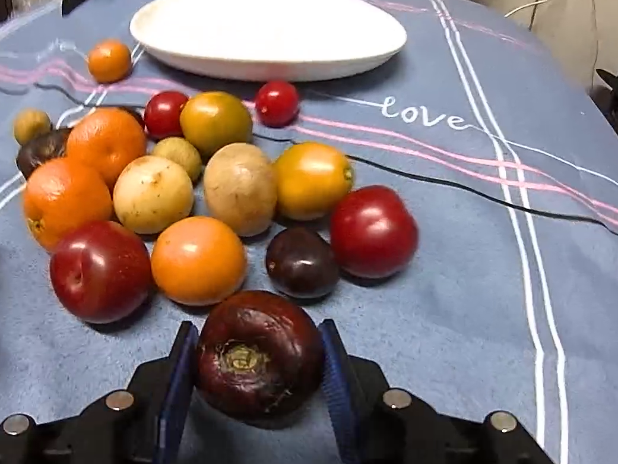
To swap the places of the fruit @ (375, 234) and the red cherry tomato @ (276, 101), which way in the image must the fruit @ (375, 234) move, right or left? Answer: left
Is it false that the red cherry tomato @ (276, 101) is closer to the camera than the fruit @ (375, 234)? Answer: yes
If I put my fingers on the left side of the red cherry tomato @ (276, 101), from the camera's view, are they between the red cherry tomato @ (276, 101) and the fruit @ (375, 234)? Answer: no
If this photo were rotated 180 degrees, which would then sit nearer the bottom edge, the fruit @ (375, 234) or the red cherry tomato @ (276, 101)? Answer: the red cherry tomato
